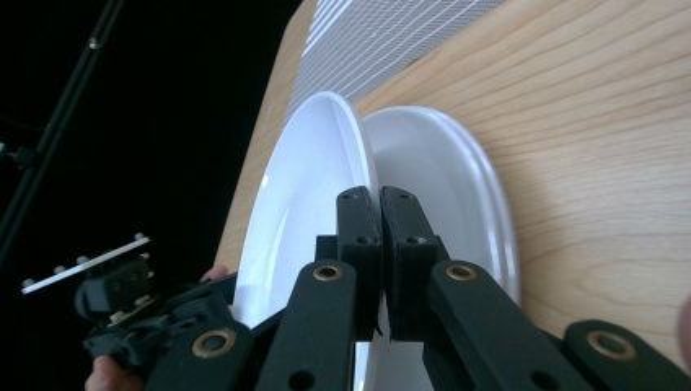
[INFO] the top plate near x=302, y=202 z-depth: 20.7 cm
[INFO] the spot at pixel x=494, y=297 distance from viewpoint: 6.1 cm
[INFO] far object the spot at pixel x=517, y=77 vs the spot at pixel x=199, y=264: the spot at pixel x=199, y=264
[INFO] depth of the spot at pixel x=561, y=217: 11.6 cm
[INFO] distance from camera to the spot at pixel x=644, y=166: 10.0 cm
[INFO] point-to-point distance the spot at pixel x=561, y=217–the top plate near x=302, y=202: 13.2 cm
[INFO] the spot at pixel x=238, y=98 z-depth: 129.7 cm
